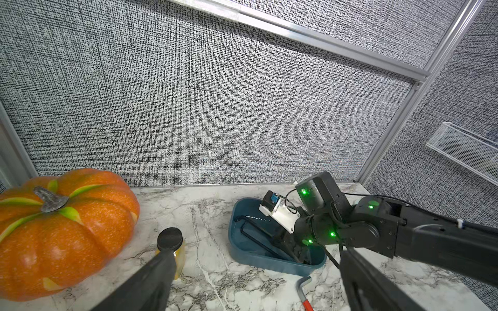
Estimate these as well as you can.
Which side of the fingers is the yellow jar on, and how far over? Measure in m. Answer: 0.154 left
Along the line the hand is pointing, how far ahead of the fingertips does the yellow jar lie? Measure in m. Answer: 0.159
